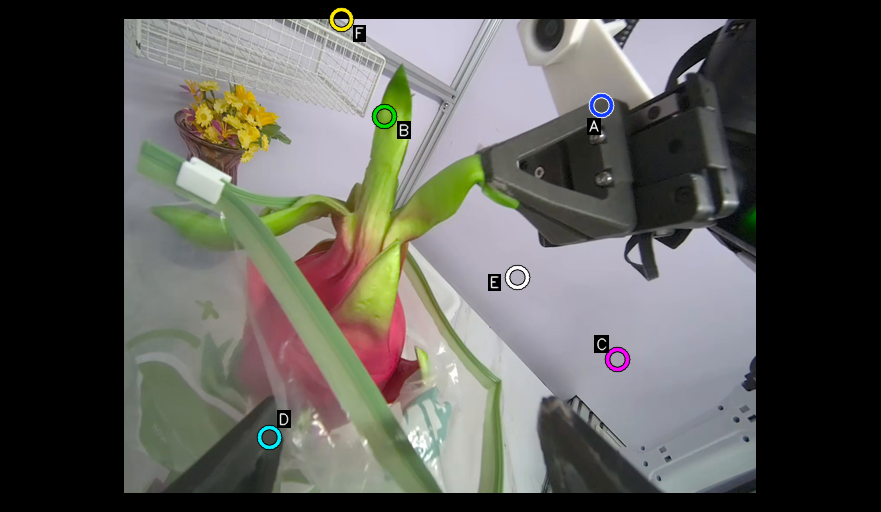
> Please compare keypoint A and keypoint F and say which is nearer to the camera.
Keypoint A, I think.
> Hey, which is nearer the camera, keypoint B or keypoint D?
Keypoint D, I think.
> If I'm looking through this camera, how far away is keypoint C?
Around 739 millimetres.
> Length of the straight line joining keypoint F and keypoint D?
Best guess: 594 millimetres.
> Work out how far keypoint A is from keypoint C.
That's roughly 738 millimetres.
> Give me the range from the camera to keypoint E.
It's 822 millimetres away.
